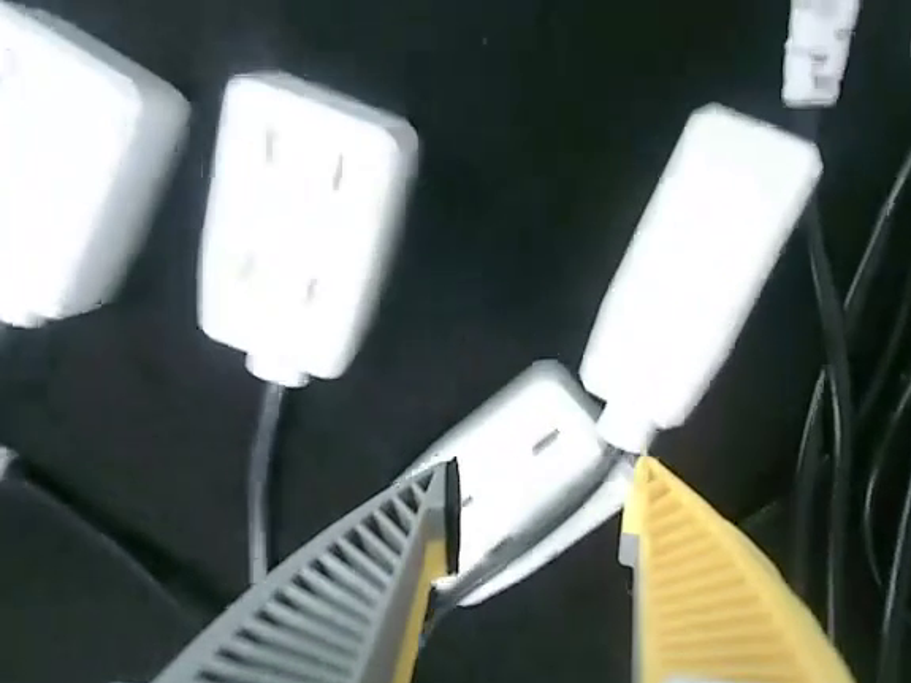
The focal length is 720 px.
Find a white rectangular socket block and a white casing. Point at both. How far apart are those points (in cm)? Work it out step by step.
White rectangular socket block: at (314, 167), depth ≈ 13.6 cm
White casing: at (737, 183), depth ≈ 12.2 cm
Difference in the image plane ≈ 7.5 cm
Depth difference = 13.6 - 12.2 = 1.4 cm
Distance = sqrt(difference in the image plane^2 + depth difference^2) = sqrt(7.5^2 + 1.4^2) = 7.6 cm
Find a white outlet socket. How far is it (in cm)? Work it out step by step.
Position in the image: (526, 447)
Opposite edges: (471, 415), (543, 507)
Size in pixels = sqrt((543 - 471)^2 + (507 - 415)^2) = 117 px
True size ≈ 2.6 cm
Depth = focal length * true size / size in pixels = 720 * 2.6 / 117 = 16.0 cm
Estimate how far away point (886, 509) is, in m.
0.157
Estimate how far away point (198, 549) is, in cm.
17.7
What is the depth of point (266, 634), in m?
0.087
